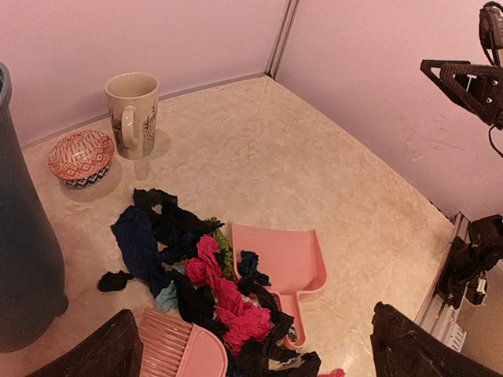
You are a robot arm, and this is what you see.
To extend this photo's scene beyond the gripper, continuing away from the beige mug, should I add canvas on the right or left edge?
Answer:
Right
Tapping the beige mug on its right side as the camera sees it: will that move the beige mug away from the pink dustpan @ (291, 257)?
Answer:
Yes
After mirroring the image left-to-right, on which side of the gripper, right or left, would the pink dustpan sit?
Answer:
Left
